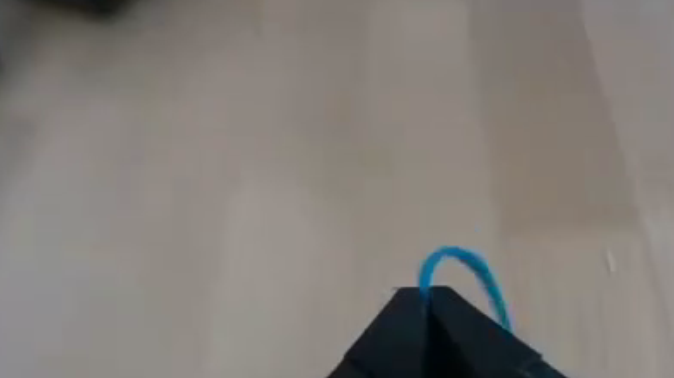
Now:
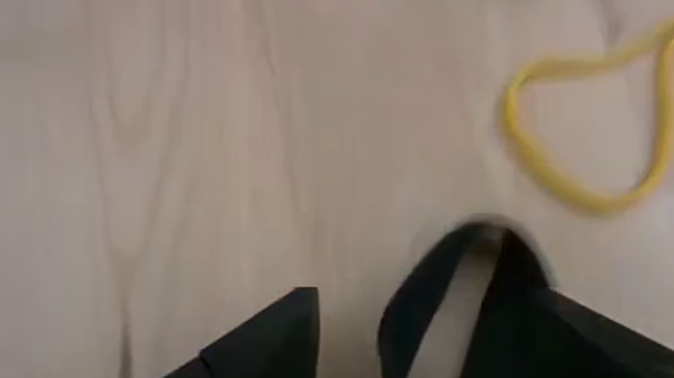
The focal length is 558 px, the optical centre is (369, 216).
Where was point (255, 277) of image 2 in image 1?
out of view
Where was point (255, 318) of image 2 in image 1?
on the gripper
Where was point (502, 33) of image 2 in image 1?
out of view
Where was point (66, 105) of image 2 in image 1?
out of view
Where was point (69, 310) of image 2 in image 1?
out of view
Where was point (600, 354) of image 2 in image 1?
on the gripper
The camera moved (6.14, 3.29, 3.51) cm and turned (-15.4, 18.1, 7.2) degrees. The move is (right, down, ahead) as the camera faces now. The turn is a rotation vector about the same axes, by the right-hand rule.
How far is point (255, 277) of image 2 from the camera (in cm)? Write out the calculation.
In image 1: out of view, so can't triangulate
Depth ≈ 12.6 cm
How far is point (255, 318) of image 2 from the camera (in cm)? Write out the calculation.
In image 1: it moves with the camera, so can't triangulate
Depth ≈ 8.8 cm
